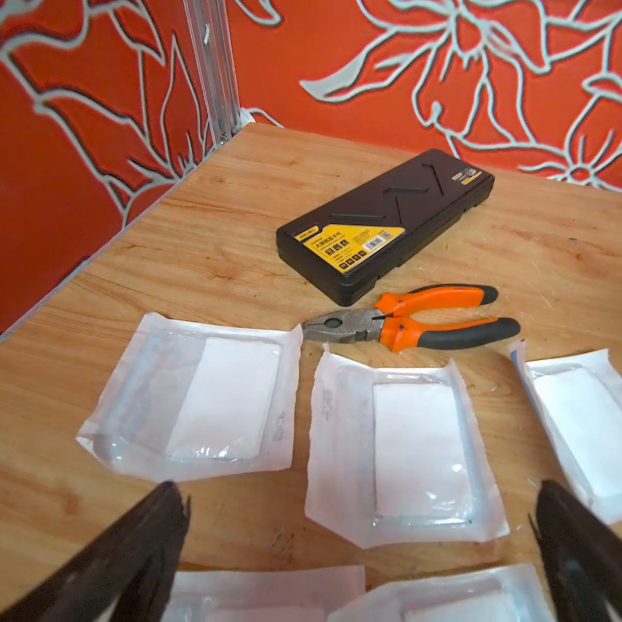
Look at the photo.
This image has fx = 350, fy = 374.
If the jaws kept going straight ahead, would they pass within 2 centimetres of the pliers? no
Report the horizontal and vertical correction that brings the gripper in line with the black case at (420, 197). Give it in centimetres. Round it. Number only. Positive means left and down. (-6, -2)
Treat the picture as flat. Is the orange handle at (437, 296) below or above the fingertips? above
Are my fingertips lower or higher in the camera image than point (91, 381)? lower
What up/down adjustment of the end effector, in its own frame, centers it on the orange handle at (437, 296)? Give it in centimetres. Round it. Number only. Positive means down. 3
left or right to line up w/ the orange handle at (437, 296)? right
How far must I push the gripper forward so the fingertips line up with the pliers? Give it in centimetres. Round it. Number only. 15
